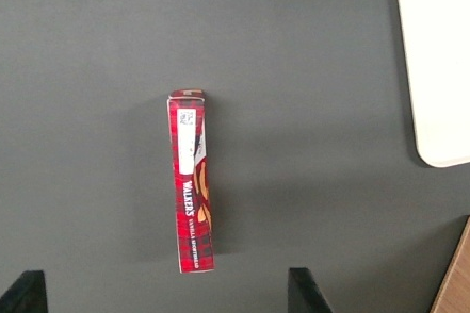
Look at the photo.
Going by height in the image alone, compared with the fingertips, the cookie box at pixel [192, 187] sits higher.
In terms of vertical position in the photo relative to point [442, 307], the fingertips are further up.
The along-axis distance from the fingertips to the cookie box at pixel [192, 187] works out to 30.0 cm.
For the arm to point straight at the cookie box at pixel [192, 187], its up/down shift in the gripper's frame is 5.3 cm down.
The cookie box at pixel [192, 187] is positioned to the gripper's right.
